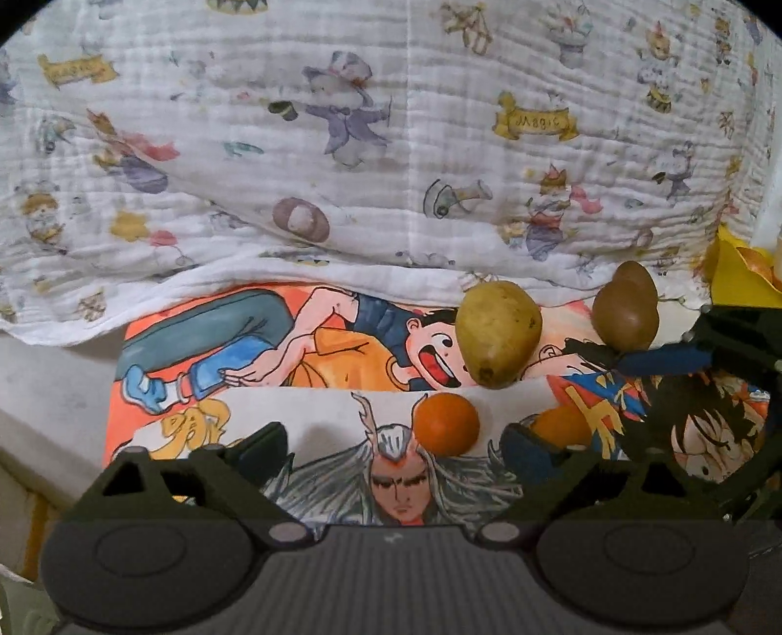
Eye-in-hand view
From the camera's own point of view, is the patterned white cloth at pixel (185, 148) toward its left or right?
left
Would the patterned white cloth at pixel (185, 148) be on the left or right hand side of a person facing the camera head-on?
right
